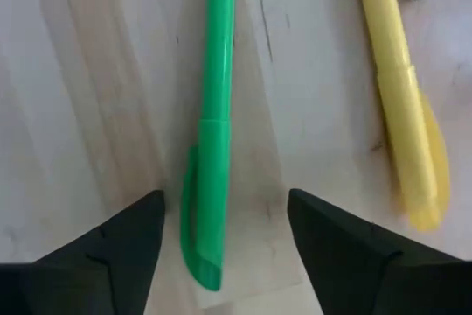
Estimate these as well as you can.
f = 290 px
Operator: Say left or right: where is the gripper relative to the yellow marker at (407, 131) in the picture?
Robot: left
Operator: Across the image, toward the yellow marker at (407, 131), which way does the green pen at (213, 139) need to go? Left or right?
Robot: right
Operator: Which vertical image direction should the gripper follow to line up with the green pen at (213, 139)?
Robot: up
